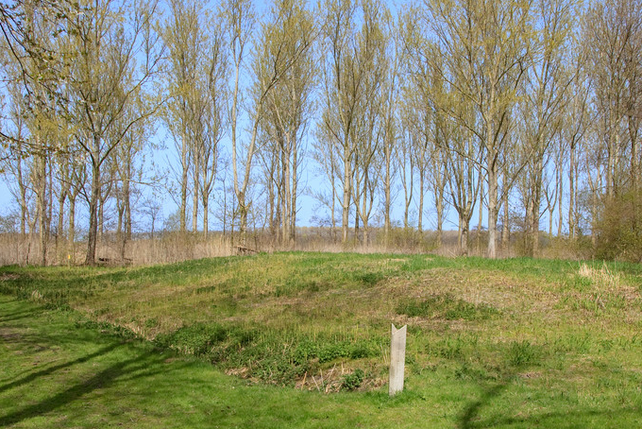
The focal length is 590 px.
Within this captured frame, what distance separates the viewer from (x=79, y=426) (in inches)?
259

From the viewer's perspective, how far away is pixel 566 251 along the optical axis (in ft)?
87.1

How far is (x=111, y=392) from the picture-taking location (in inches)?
316

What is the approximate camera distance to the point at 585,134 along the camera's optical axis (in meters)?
34.2

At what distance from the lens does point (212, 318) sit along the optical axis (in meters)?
12.7

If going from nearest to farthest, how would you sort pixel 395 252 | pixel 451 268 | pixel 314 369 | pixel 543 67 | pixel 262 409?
1. pixel 262 409
2. pixel 314 369
3. pixel 451 268
4. pixel 395 252
5. pixel 543 67

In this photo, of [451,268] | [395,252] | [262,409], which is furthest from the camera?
[395,252]

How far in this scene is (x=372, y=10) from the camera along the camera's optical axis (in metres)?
30.5

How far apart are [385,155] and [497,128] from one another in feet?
44.6

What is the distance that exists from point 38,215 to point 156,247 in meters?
7.41

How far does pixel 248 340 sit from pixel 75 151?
17.6ft

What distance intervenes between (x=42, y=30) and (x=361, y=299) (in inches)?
696

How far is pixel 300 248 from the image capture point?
1133 inches

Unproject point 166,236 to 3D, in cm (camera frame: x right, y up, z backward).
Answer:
(-766, -110, -2937)

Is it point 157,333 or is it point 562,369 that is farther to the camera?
point 157,333

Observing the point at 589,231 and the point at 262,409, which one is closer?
the point at 262,409

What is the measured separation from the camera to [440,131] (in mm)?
31720

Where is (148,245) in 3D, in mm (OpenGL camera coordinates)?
(-7714, -1371, -26491)

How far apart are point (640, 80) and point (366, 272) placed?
18.2m

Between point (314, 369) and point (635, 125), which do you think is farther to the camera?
point (635, 125)

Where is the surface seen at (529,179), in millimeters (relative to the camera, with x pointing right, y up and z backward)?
(11722, 1997, -33445)

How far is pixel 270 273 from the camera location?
17109 millimetres

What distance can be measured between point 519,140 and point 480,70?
37.1 ft
